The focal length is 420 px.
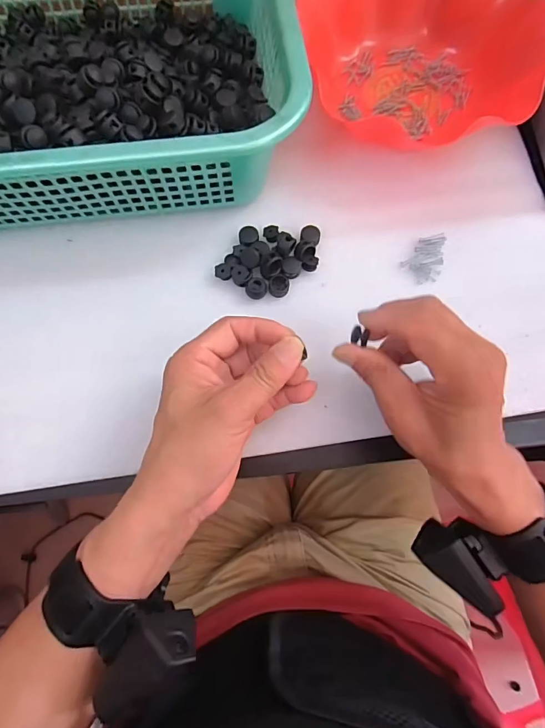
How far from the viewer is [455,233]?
0.371 m

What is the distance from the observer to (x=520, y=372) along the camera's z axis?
13.11 inches

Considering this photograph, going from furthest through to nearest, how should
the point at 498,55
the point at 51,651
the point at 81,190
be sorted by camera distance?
1. the point at 498,55
2. the point at 81,190
3. the point at 51,651

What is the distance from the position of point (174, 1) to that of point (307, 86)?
0.256 m

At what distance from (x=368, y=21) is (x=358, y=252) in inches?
9.75

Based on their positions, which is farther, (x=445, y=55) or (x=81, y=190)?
(x=445, y=55)

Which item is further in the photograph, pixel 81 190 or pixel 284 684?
pixel 81 190

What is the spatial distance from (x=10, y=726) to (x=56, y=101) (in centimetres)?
39.5

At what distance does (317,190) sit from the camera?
0.396m

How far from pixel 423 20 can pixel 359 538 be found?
52.9 cm

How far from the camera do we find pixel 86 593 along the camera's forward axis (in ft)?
0.777

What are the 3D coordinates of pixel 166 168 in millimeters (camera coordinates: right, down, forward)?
(-77, -141, 307)

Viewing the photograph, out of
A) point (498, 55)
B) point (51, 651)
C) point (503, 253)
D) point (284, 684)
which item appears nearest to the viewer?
point (51, 651)

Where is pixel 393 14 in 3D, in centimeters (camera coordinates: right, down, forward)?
(12.1, -35.0, 42.4)

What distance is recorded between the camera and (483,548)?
0.943 feet

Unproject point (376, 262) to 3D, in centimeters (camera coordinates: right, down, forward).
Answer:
(9.0, -8.8, 36.6)

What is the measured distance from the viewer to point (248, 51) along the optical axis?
0.387 m

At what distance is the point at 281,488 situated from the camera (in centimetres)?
53.9

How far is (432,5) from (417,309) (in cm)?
35.8

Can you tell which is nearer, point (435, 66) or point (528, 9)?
point (528, 9)

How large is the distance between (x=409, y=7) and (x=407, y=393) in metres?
0.405

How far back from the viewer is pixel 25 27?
1.336 ft

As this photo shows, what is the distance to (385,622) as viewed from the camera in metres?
0.382
